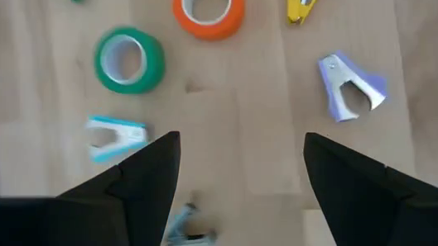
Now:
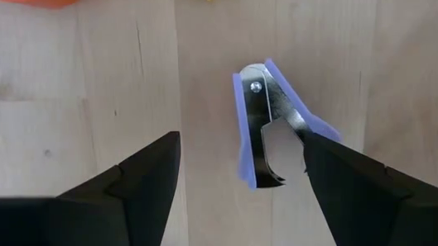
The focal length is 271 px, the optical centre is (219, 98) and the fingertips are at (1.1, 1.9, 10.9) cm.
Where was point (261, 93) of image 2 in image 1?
[336, 69]
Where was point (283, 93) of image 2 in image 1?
[349, 68]
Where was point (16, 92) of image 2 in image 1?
[196, 87]
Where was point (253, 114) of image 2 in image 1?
[333, 80]
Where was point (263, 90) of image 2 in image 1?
[337, 67]
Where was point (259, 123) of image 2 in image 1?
[338, 84]
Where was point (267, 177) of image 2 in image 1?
[347, 114]
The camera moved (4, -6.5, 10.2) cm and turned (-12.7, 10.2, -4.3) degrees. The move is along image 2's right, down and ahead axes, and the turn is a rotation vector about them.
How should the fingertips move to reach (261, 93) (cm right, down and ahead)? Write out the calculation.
Same point in image 1: (336, 69)
Lens distortion: small
Corrected for the turn = (336, 69) rotated by (12.7, -10.2, 4.3) degrees = (290, 16)
Disparity in y = 16 − 93 = -77 px
Pixels from centre = 16 − 98 = -82 px
Depth = (focal length × move down − pixels from centre × move ahead) ÷ disparity = (271 × (-6.5) − (-82) × 10.2) ÷ (-77) = (-1761.5 − (-836.4)) ÷ (-77) = -925.1 ÷ (-77) = 12.0 cm
Right of the camera = (x − centre x) × depth ÷ focal length = (261 − 219) × 12.0 ÷ 271 = 1.9 cm
Down from the camera = (y − centre y) × depth ÷ focal length = (93 − 98) × 12.0 ÷ 271 = -0.2 cm
From the fingertips = (right, down, depth) − fingertips = (1.9, -0.2, 12.0) − (1.1, 1.9, 10.9) = (0.8, -2.1, 1.1) cm
Between the fingers? no
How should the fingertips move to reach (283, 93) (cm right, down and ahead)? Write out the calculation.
Same point in image 1: (349, 68)
Lens distortion: small
Corrected for the turn = (349, 68) rotated by (12.7, -10.2, 4.3) degrees = (302, 17)
Disparity in y = 17 − 93 = -76 px
Pixels from centre = 17 − 98 = -81 px
Depth = (focal length × move down − pixels from centre × move ahead) ÷ disparity = (271 × (-6.5) − (-81) × 10.2) ÷ (-76) = (-1761.5 − (-826.2)) ÷ (-76) = -935.3 ÷ (-76) = 12.3 cm
Right of the camera = (x − centre x) × depth ÷ focal length = (283 − 219) × 12.3 ÷ 271 = 2.9 cm
Down from the camera = (y − centre y) × depth ÷ focal length = (93 − 98) × 12.3 ÷ 271 = -0.2 cm
From the fingertips = (right, down, depth) − fingertips = (2.9, -0.2, 12.3) − (1.1, 1.9, 10.9) = (1.8, -2.1, 1.4) cm
Between the fingers? no
